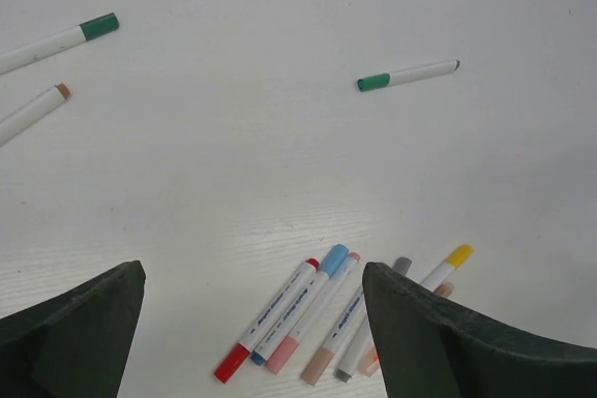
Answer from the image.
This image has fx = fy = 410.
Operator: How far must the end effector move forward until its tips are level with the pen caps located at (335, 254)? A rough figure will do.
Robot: Something like 5in.
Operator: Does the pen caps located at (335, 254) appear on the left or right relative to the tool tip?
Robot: Right.
